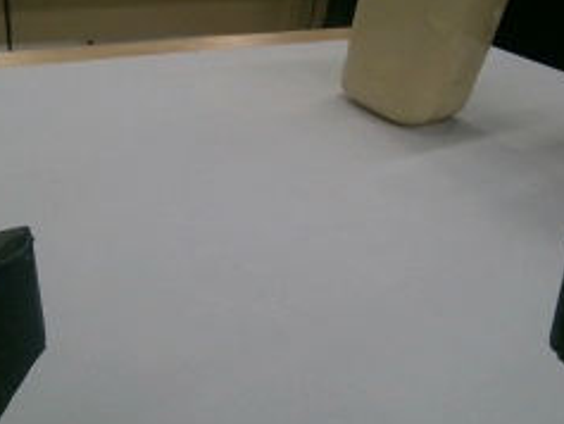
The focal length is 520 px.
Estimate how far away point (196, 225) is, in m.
0.253
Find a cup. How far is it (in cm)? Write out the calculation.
Location: (424, 32)
Edges: (355, 14), (486, 51)
Size in the image = sqrt((486 - 355)^2 + (51 - 14)^2) = 136 px
Real size ≈ 9.8 cm
Depth = focal length * real size / size in the image = 520 * 9.8 / 136 = 37.5 cm
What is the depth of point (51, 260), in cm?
22.0
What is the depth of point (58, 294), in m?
0.205
